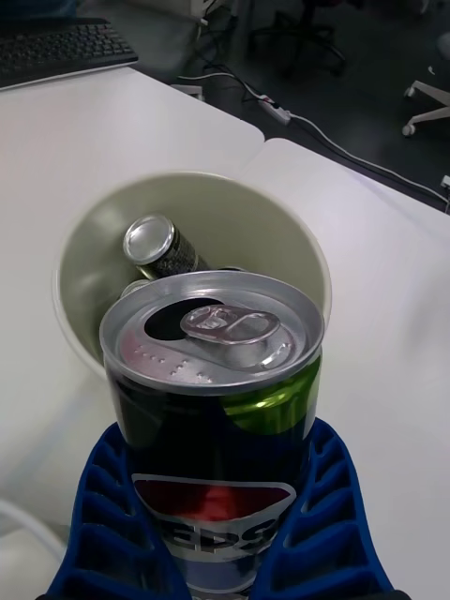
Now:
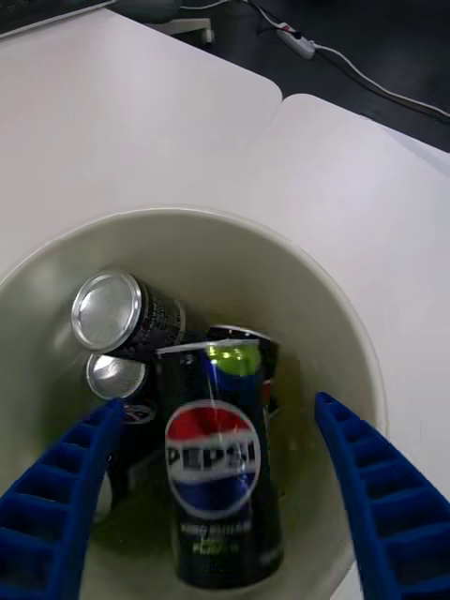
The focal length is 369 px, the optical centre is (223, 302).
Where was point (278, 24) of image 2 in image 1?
[260, 96]
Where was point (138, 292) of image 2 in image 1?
[172, 228]
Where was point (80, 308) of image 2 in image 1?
[130, 236]
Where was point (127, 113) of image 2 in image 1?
[143, 141]
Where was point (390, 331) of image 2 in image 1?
[344, 310]
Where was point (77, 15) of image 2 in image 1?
[105, 69]
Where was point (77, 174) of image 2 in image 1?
[101, 182]
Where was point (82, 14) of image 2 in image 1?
[109, 69]
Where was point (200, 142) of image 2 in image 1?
[199, 166]
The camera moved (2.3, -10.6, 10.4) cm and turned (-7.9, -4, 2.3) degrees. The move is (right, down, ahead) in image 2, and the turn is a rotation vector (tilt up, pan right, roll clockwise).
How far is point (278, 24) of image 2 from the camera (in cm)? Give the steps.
Match in image 1: (260, 96)
Lens distortion: small
Corrected for the turn = (260, 96) rotated by (7.9, 4, -2.3) degrees = (281, 19)
Disparity in y = 19 - 24 = -5 px, too small to triangulate
Depth by eye ≈ 194.6 cm
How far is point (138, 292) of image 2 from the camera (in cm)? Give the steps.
Match in image 1: (172, 228)
Lens distortion: small
Corrected for the turn = (172, 228) rotated by (7.9, 4, -2.3) degrees = (193, 176)
Disparity in y = 176 - 292 = -116 px
Pixels from centre = 176 - 302 = -126 px
Depth = (focal length · move down - pixels from centre · move ahead) / disparity = (369 · (-10.6) - (-126) · 10.4) / (-116) = (-3911.4 - (-1310.4)) / (-116) = -2601 / (-116) = 22.4 cm
